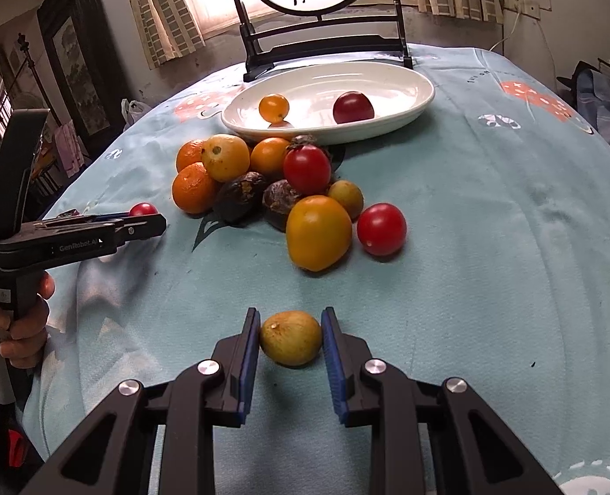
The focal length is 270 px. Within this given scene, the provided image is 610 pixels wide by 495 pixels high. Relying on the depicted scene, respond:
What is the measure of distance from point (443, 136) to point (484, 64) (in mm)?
391

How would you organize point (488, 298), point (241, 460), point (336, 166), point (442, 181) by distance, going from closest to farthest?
1. point (241, 460)
2. point (488, 298)
3. point (442, 181)
4. point (336, 166)

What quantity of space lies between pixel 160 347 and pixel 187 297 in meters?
0.04

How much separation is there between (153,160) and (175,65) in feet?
4.25

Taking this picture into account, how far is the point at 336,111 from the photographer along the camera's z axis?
23.1 cm

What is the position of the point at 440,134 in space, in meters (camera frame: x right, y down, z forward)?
(0.135, -0.110, 0.227)

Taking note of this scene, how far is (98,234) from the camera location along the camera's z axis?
12.7 cm

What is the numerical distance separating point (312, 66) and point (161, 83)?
137.9 centimetres

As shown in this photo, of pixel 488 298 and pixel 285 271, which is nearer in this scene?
pixel 488 298

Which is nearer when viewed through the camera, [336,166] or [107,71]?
[336,166]

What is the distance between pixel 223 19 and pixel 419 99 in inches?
50.51

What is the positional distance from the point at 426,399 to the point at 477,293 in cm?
8.0

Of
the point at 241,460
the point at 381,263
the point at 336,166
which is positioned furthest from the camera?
the point at 336,166

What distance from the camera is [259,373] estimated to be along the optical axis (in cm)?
12.0

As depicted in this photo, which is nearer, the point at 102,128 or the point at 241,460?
the point at 241,460

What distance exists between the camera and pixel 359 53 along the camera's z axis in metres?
0.54

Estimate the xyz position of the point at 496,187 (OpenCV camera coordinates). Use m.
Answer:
(0.149, -0.046, 0.167)

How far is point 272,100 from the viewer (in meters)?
0.27

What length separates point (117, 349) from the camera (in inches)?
4.64

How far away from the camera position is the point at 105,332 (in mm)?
124

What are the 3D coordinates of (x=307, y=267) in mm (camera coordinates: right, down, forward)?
(1, 11, 148)

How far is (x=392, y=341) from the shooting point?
11.7 centimetres

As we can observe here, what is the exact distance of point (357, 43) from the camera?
45.5 centimetres
